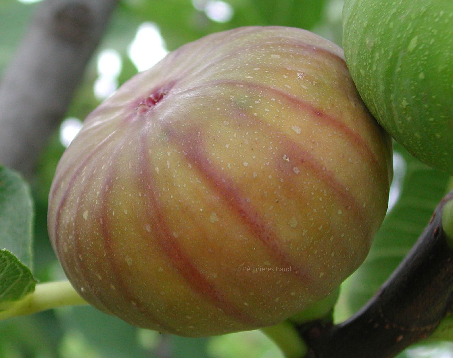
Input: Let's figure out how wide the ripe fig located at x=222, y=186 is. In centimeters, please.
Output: About 5.0 cm, judging by the image.
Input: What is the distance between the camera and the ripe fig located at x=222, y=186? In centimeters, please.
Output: Around 11.8 cm.
